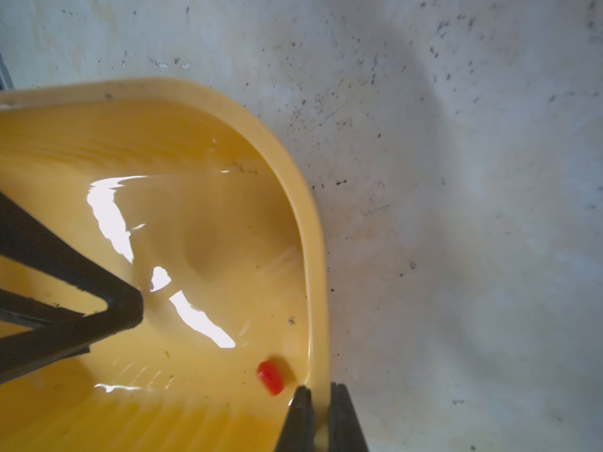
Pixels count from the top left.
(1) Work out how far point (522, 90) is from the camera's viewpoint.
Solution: Maybe 0.089 metres.
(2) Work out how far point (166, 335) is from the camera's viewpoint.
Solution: Maybe 0.175 metres.
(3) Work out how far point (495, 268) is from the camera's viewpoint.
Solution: Maybe 0.098 metres.
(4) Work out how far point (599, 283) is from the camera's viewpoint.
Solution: Maybe 0.083 metres.
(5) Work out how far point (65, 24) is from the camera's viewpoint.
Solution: Maybe 0.233 metres.
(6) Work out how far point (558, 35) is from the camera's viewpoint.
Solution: Maybe 0.084 metres.
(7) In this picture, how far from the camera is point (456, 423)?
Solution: 0.110 metres, roughly.
